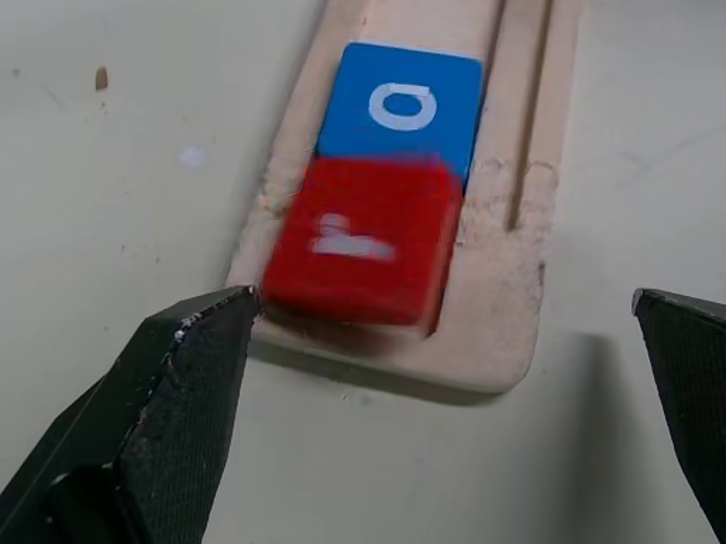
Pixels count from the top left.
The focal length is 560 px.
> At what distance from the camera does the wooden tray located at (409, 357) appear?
about 10.2 cm
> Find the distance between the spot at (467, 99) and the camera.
about 11.2 cm
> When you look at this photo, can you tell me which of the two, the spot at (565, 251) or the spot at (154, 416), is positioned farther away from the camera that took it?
the spot at (565, 251)
